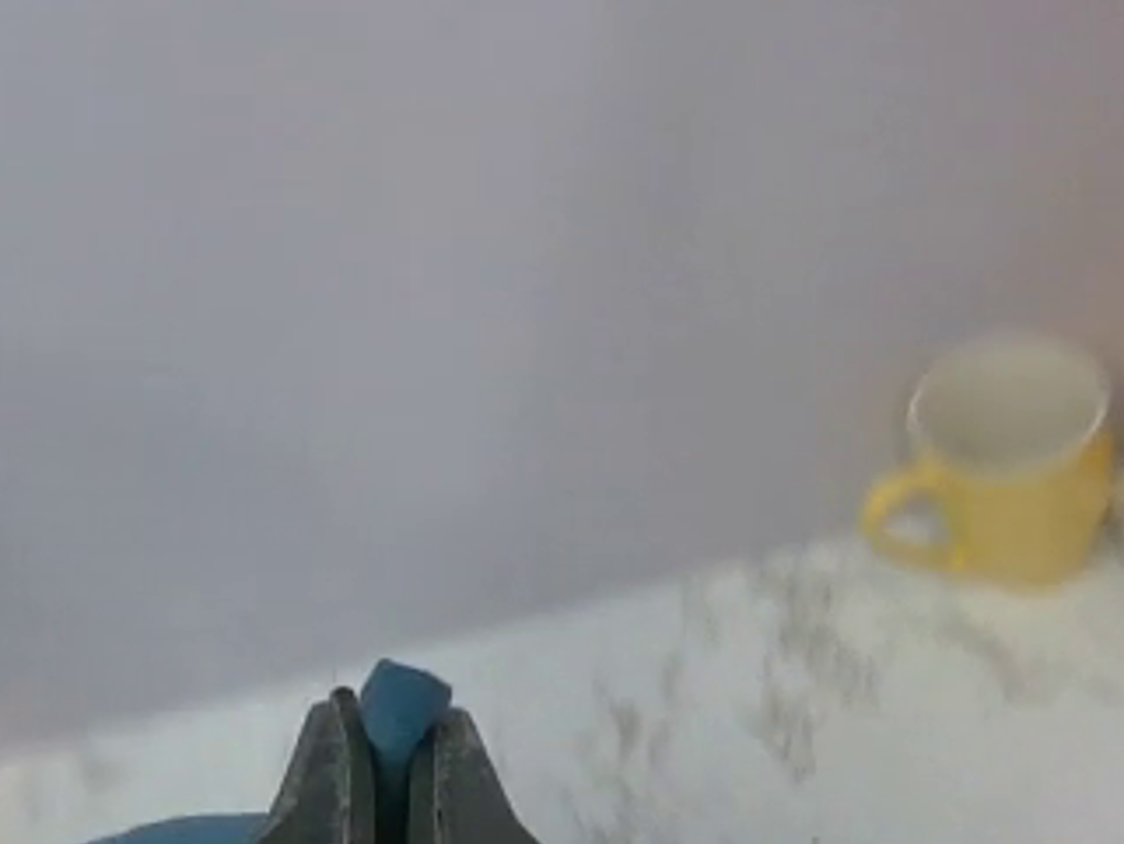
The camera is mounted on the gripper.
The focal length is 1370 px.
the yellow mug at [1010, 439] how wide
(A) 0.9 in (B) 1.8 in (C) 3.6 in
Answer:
C
